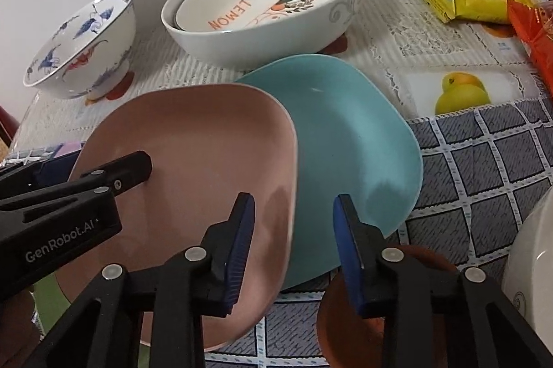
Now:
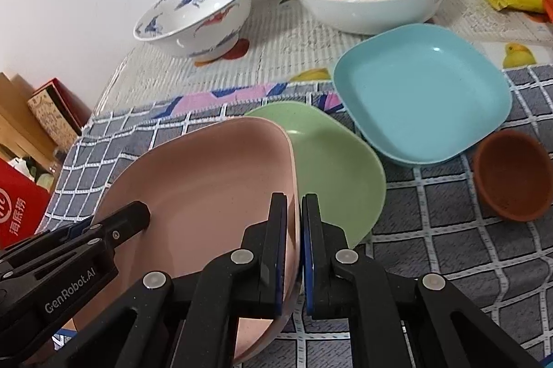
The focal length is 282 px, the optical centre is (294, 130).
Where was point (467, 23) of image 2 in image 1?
[396, 43]
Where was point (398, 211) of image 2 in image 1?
hidden
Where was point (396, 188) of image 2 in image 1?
hidden
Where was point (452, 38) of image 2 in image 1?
[349, 75]
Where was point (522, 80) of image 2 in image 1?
[462, 134]
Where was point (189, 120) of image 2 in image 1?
hidden
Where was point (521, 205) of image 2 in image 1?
hidden
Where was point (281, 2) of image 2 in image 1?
hidden
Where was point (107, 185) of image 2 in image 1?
hidden
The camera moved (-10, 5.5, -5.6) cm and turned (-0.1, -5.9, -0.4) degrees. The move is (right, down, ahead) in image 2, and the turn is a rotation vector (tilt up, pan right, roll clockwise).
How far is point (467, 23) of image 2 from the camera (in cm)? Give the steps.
Match in image 1: (396, 43)
Lens distortion: too large to triangulate
Depth ≈ 29.4 cm
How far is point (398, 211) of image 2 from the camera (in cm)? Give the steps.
Match in image 1: hidden, so can't triangulate
Depth ≈ 18.7 cm
